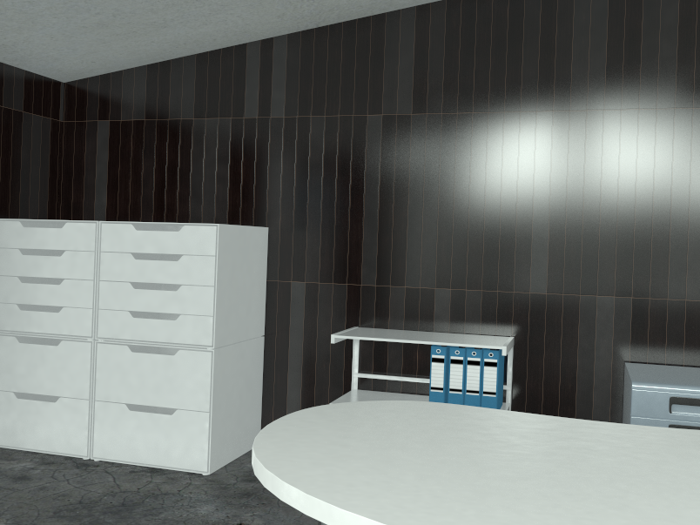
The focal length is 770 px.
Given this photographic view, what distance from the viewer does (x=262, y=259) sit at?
4.05m

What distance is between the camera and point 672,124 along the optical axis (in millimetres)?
3543

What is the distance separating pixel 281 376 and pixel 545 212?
5.27 ft

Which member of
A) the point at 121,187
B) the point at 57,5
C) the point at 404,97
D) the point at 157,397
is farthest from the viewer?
the point at 121,187

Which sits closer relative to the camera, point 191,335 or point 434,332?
point 191,335

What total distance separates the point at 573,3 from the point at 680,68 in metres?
0.59

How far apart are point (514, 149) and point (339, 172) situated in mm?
896

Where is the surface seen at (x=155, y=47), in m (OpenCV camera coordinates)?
(-1.03, -1.14, 4.07)

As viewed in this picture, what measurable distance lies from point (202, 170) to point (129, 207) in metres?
0.50

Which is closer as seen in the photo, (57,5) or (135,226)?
(57,5)

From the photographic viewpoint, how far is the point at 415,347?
12.8ft

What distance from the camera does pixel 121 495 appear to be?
330 cm

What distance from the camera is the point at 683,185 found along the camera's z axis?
11.6 feet

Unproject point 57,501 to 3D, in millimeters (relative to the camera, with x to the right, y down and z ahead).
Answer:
(-1212, 986, 3208)

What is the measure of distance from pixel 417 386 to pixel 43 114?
2.57 meters

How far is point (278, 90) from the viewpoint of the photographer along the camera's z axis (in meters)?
4.11

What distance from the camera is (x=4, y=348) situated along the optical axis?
12.8ft

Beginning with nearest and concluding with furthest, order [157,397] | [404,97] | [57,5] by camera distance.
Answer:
[57,5] → [157,397] → [404,97]

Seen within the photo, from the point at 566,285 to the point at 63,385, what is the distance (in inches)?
98.1

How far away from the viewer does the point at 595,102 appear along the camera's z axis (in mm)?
3641

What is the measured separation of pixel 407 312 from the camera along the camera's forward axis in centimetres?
391

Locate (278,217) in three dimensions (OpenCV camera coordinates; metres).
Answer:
(-0.38, -0.24, 4.10)
